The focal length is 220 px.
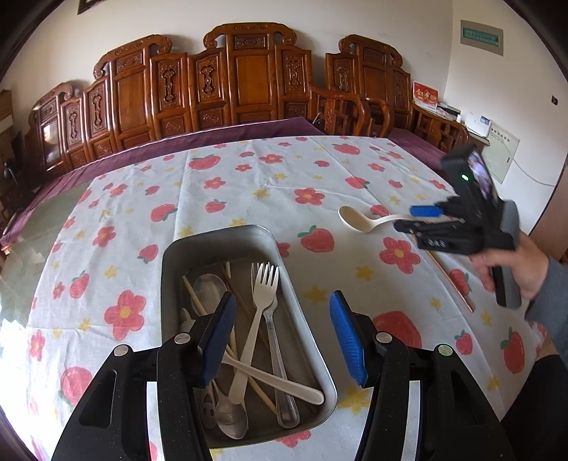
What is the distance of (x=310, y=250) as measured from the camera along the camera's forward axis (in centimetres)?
29.0

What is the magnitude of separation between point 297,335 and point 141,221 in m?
0.315

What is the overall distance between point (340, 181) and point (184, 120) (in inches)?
39.92

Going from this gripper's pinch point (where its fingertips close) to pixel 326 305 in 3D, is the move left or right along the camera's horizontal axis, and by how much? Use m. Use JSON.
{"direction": "right", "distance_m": 0.048}

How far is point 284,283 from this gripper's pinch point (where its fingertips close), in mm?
80

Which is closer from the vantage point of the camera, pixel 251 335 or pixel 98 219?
pixel 251 335

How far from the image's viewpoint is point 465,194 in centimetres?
15.5

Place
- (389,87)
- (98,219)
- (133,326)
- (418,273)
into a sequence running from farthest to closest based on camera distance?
(389,87)
(98,219)
(418,273)
(133,326)

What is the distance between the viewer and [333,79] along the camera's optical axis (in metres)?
1.036

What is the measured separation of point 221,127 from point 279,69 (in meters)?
0.474

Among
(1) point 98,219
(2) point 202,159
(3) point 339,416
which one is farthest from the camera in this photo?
(2) point 202,159

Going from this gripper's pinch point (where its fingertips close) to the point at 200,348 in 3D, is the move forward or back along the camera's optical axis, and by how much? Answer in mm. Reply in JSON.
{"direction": "back", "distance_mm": 58}

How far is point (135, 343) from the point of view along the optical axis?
0.183 metres

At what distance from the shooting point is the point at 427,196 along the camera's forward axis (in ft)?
1.346

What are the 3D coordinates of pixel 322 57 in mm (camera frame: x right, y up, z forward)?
(238, 1125, 972)

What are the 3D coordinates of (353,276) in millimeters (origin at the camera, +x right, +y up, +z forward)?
(87, -45, 262)

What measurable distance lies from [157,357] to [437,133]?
1607 millimetres

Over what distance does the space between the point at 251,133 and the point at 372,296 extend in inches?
36.24

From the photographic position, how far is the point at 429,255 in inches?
11.33

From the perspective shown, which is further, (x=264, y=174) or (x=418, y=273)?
(x=264, y=174)

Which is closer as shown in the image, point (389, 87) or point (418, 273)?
point (418, 273)

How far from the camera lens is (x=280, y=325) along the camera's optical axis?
0.707 feet

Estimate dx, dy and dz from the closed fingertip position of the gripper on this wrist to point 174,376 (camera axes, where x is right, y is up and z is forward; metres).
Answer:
(-0.035, -0.010, -0.075)

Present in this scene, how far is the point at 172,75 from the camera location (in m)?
0.808

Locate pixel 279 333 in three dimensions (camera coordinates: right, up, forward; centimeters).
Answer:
(-0.4, -9.4, 20.9)

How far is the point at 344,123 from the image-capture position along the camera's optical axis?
815 mm

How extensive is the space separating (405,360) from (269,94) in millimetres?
1288
